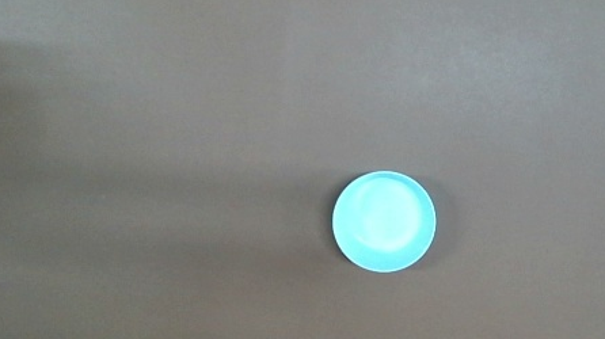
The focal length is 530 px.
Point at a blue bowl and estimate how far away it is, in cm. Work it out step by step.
Pixel: (384, 210)
Edges: (348, 185), (419, 256)
Apparent span = sqrt((419 - 348)**2 + (256 - 185)**2) = 100 px
Actual span ~ 12.0 cm
Distance = focal length * actual span / apparent span = 530 * 12.0 / 100 = 63.6 cm
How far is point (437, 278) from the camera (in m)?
0.664
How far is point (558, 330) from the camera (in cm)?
67.2
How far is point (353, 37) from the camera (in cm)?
62.1
